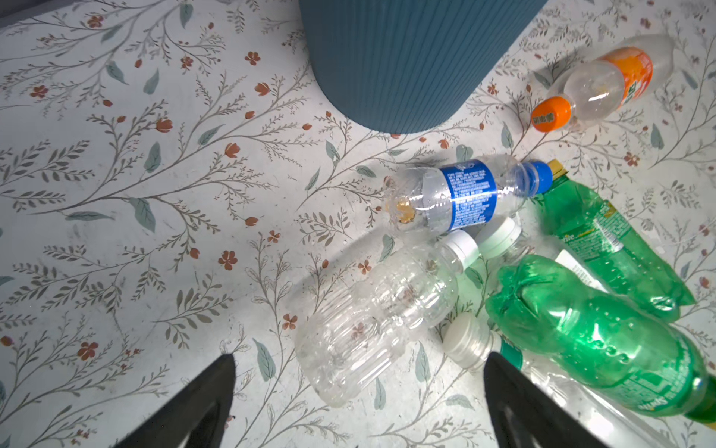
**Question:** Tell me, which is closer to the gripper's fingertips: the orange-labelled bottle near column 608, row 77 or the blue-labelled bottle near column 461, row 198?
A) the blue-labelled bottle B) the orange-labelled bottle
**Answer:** A

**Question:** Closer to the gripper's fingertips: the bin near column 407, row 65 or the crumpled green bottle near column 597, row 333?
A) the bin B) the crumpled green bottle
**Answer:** B

